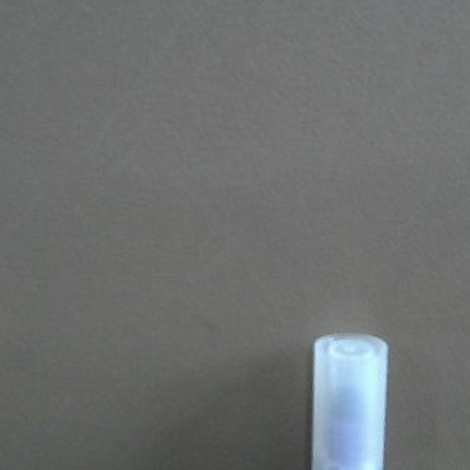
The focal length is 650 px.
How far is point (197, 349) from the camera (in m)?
0.146
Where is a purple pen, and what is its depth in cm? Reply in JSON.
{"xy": [349, 362], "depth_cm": 13.5}
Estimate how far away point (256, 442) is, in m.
0.150
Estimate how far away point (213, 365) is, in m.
0.147
